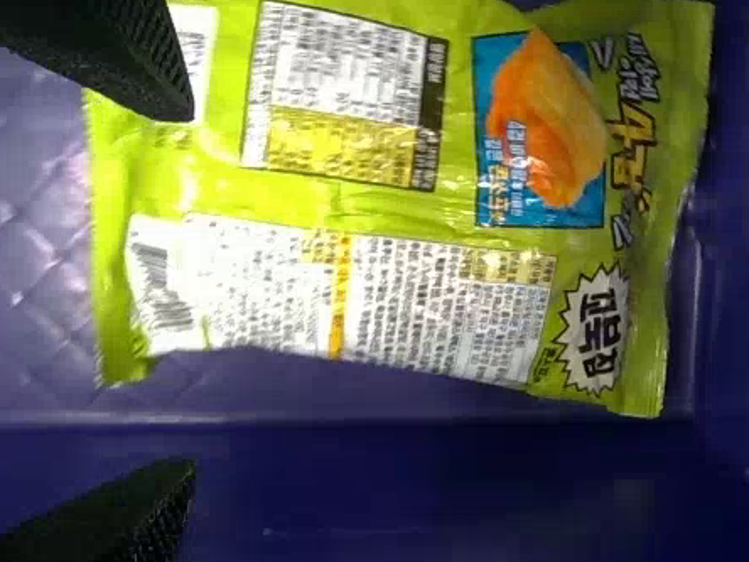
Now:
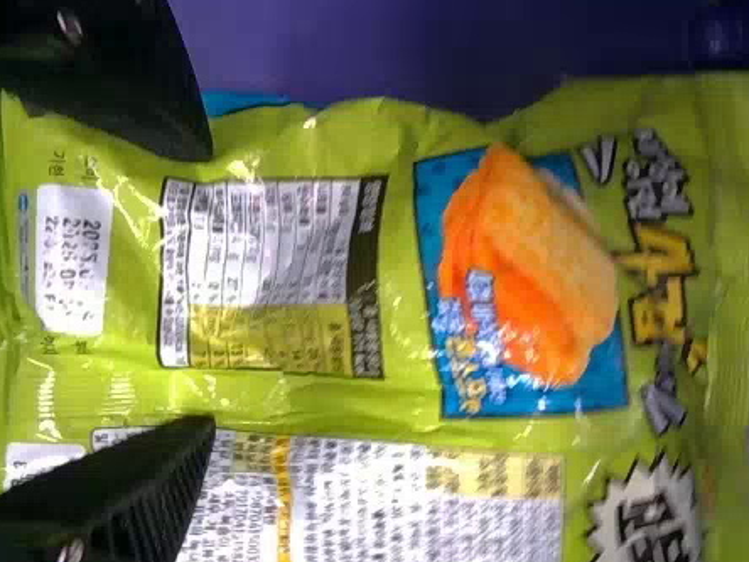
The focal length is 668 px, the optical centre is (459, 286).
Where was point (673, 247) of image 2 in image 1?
[644, 122]
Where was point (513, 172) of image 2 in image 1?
[545, 53]
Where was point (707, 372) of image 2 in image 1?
[649, 215]
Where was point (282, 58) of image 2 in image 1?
out of view
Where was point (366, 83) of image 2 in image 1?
out of view
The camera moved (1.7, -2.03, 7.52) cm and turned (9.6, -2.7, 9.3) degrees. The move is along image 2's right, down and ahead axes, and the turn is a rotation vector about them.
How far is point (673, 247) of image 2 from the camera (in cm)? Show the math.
Same point in image 1: (644, 122)
Lens distortion: small
Corrected for the turn = (644, 122) rotated by (-9.6, 2.7, -9.3) degrees = (652, 206)
Parallax in y = 206 - 247 = -41 px
Pixels from centre = 206 - 286 = -80 px
Depth = (focal length * move down - pixels from centre * move ahead) / parallax = (668 * (-2.03) - (-80) * 7.52) / (-41) = (-1356.04 - (-601.6)) / (-41) = -754.44 / (-41) = 18.4 cm
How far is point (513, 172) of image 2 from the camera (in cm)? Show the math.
Same point in image 1: (545, 53)
Lens distortion: small
Corrected for the turn = (545, 53) rotated by (-9.6, 2.7, -9.3) degrees = (544, 159)
Parallax in x = 544 - 513 = 31 px
Pixels from centre = 544 - 459 = 85 px
Depth = (focal length * move right - pixels from centre * move ahead) / parallax = (668 * 1.7 - 85 * 7.52) / 31 = (1135.6 - 639.2) / 31 = 496.4 / 31 = 16.0 cm
